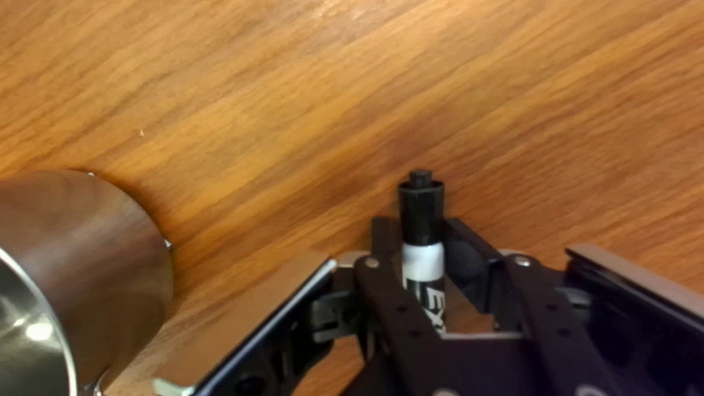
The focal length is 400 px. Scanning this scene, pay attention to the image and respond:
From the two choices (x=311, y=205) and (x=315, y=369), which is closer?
(x=311, y=205)

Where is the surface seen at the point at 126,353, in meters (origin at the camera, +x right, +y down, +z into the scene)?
(-0.083, 0.057, 0.148)

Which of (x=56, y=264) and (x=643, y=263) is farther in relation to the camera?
(x=643, y=263)

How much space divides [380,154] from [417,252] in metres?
0.04

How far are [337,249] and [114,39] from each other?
121 millimetres

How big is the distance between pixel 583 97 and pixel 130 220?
18.2 centimetres

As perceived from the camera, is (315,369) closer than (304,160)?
No

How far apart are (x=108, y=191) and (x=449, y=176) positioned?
137 millimetres

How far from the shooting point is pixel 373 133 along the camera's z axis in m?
0.16

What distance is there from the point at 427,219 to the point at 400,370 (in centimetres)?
8.2

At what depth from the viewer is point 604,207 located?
16.4cm

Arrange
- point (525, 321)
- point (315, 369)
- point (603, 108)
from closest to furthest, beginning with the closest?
1. point (525, 321)
2. point (603, 108)
3. point (315, 369)

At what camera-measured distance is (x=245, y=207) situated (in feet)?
0.56

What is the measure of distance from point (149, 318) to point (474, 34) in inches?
6.55

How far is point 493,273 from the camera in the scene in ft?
0.42

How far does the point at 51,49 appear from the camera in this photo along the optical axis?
0.16 m

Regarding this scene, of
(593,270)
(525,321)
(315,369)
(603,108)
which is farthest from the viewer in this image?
(315,369)

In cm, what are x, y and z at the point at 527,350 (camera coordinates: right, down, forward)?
(3.9, 3.3, 8.9)

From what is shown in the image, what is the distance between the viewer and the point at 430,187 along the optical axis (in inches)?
5.96

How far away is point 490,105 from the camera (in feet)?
0.51

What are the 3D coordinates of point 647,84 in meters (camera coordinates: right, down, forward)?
(0.111, -0.043, 0.152)

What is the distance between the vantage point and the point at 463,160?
0.533ft

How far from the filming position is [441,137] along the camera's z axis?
16.1 centimetres
